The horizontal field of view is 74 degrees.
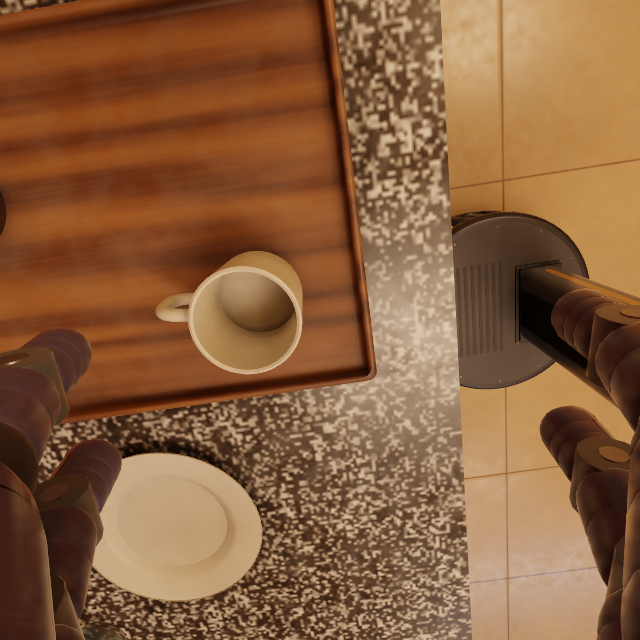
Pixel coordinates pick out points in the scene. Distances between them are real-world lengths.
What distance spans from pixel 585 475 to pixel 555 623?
9.096 ft

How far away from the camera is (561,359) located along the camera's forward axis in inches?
44.67

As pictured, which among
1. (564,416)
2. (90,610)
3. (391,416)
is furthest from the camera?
(90,610)

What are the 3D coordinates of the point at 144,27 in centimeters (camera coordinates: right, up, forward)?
(-14.4, 24.0, 34.7)

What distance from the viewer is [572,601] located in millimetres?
2115

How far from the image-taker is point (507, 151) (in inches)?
56.95

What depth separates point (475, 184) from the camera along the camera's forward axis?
4.853ft

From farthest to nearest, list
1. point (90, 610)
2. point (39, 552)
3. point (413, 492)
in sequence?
1. point (90, 610)
2. point (413, 492)
3. point (39, 552)

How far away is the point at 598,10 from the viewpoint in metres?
1.321

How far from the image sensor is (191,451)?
0.485 m

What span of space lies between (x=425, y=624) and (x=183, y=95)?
0.697 m

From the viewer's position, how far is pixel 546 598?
2.106 meters

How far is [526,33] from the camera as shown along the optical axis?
4.388 ft

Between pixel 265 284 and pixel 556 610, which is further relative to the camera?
pixel 556 610

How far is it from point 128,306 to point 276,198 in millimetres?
183

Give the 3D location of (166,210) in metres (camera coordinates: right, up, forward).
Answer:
(-0.143, 0.102, 0.393)

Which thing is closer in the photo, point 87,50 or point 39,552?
point 39,552

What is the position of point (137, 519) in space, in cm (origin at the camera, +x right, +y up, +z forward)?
(-22.0, -24.0, 50.9)

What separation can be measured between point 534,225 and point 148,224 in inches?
47.37

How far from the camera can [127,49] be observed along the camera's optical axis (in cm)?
35.2

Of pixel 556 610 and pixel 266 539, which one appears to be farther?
pixel 556 610

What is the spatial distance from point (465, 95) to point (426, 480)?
1333 millimetres

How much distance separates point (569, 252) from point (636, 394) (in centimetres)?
141.5
